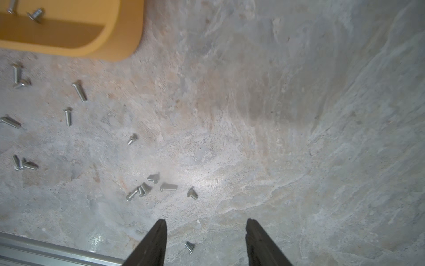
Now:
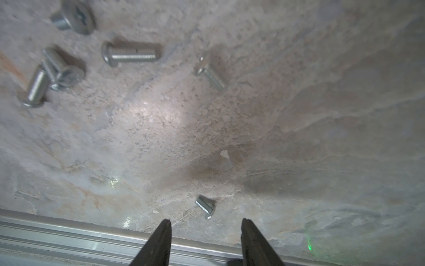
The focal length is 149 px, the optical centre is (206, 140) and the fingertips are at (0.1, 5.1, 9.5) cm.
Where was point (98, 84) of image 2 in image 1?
[154, 194]
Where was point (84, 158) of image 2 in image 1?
[137, 220]
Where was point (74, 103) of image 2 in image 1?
[142, 199]
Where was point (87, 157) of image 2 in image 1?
[139, 220]
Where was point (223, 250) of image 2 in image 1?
out of view
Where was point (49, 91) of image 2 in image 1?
[135, 194]
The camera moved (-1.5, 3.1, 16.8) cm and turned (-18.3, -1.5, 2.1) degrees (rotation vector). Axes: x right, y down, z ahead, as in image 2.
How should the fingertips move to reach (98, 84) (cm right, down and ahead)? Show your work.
Same point in image 1: (154, 194)
Lens distortion: small
Corrected for the turn = (154, 194) rotated by (18.3, 1.5, -2.1) degrees = (162, 146)
Shift in x = 162 - 98 = 64 px
Pixels from centre = 162 - 206 = -44 px
Depth = (focal length * move right - pixels from centre * move ahead) / shift = (149 * (-1.5) - (-44) * 16.8) / 64 = (-223.5 - (-739.2)) / 64 = 515.7 / 64 = 8.1 cm
Right of the camera ~ -5.8 cm
Down from the camera ~ -2.8 cm
Offset = (right, down, depth) - fingertips = (-5.8, -2.8, 8.1) - (0.1, 5.1, 9.5) = (-5.9, -7.9, -1.4) cm
Between the fingers? no
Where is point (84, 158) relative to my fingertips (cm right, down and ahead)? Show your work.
Same point in image 1: (137, 220)
Lens distortion: small
Corrected for the turn = (137, 220) rotated by (18.3, 1.5, -2.1) degrees = (151, 168)
Shift in x = 151 - 84 = 67 px
Pixels from centre = 151 - 206 = -55 px
Depth = (focal length * move right - pixels from centre * move ahead) / shift = (149 * (-1.5) - (-55) * 16.8) / 67 = (-223.5 - (-924)) / 67 = 700.5 / 67 = 10.5 cm
Right of the camera ~ -8.6 cm
Down from the camera ~ 1.1 cm
Offset = (right, down, depth) - fingertips = (-8.6, 1.1, 10.5) - (0.1, 5.1, 9.5) = (-8.7, -4.0, 1.0) cm
Between the fingers? no
